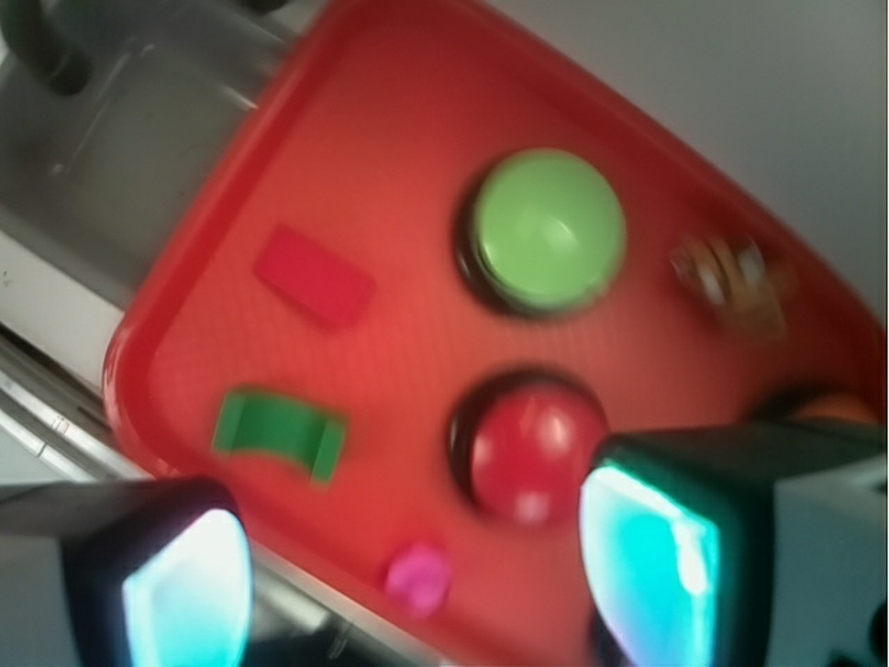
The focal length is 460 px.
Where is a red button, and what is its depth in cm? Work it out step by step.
Pixel: (538, 437)
Edges: (509, 518), (559, 385)
Apparent size = √((559 - 509)² + (518 - 385)²) = 142 px
Physical size ≈ 7.3 cm
Depth = focal length · physical size / apparent size = 460 · 7.3 / 142 = 23.6 cm
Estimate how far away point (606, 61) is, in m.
0.243
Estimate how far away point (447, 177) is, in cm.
25.1
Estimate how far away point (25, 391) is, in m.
0.237
